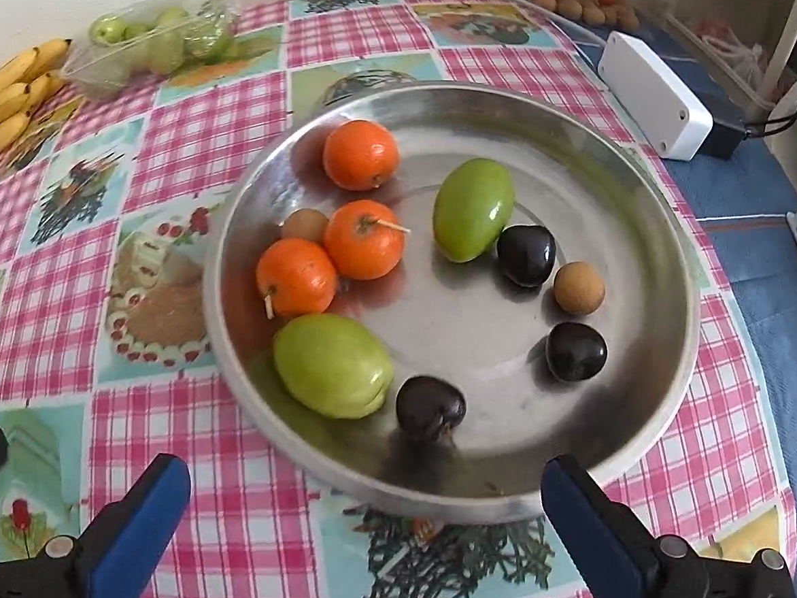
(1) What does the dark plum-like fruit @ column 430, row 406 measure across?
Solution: Somewhere near 2.7cm.
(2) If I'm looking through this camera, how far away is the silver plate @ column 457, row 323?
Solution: Depth: 19.3cm.
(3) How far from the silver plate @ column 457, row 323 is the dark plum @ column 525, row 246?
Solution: Around 4.9cm, point to point.
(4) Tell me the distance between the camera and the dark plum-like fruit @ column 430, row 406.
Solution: 15.9cm.
